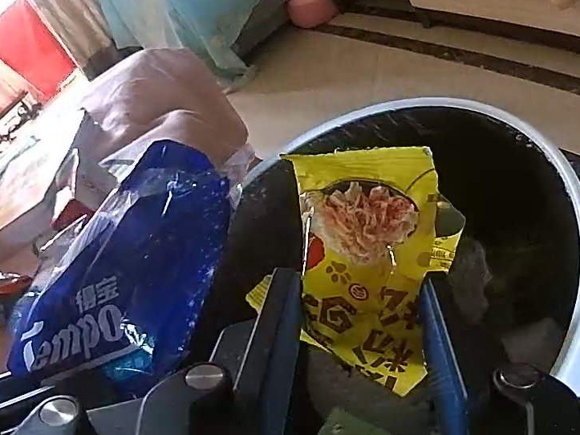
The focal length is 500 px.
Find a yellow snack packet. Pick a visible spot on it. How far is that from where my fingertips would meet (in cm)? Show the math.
Where the fingertips would meet: pixel (358, 294), depth ≈ 12.9 cm
Yellow snack packet: pixel (369, 207), depth ≈ 12.6 cm
Ahead = object depth - fingertip depth = 12.6 - 12.9 = -0.3 cm
Right of the fingertips ≈ 0.3 cm
Down from the fingertips ≈ -2.4 cm
Total distance = √(ahead² + right² + down²) = √((-0.3)² + 0.3² + (-2.4)²) = 2.4 cm
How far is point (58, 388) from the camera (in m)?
0.123
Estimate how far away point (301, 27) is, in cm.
173.1
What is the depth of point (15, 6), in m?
2.720
